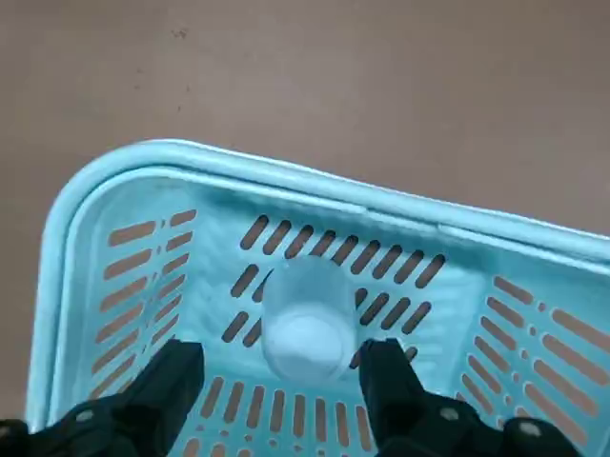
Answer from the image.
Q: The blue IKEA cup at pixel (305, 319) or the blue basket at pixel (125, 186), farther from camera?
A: blue IKEA cup
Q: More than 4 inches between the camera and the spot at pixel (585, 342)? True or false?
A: true
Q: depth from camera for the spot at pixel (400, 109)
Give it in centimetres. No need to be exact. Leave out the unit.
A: 28
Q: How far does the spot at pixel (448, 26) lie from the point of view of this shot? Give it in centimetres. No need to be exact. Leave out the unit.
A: 27
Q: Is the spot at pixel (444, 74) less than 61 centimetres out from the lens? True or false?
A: true
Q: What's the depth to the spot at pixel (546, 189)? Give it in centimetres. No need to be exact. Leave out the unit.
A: 29
